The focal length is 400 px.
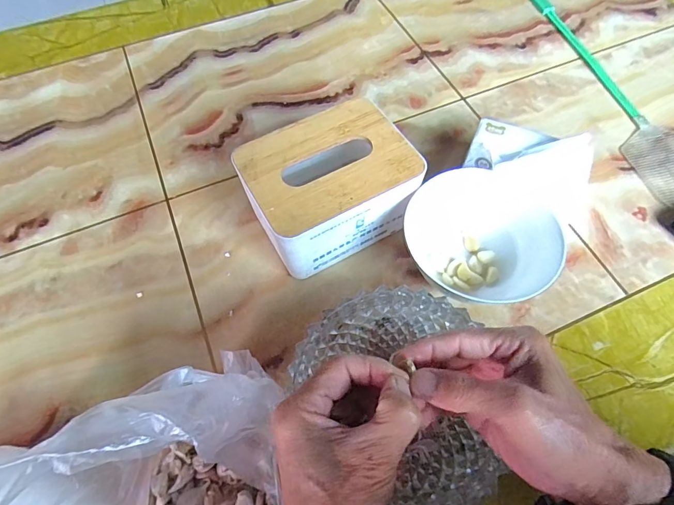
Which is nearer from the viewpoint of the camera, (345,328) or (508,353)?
(508,353)

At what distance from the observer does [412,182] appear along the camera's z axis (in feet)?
1.22

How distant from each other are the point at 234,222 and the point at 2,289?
250 millimetres

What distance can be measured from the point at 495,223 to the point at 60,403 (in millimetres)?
448

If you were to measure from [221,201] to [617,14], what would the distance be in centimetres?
66.9

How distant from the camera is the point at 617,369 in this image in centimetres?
37.3

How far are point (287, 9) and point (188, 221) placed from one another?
416 mm

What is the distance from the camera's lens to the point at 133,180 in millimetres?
491

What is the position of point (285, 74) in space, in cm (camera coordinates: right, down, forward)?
(-7.4, -25.3, 57.1)

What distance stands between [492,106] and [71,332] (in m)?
0.57

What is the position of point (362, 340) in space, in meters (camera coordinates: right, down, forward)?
(0.024, 0.083, 0.377)

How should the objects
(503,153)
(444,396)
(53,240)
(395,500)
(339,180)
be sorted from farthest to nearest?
1. (53,240)
2. (503,153)
3. (339,180)
4. (395,500)
5. (444,396)

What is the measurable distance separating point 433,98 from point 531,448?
1.497ft

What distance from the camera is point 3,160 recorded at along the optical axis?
1.683 feet

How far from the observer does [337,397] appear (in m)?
0.25

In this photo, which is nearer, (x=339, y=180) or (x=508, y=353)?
(x=508, y=353)

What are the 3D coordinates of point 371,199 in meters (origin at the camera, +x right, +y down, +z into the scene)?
(0.031, -0.047, 0.361)

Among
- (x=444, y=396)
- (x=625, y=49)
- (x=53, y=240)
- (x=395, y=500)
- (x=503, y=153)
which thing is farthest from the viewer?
(x=625, y=49)

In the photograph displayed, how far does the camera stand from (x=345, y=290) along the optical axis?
1.369 ft

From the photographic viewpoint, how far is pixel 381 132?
393mm

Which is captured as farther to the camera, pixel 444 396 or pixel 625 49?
pixel 625 49

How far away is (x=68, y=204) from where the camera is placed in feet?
1.56

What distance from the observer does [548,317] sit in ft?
1.30
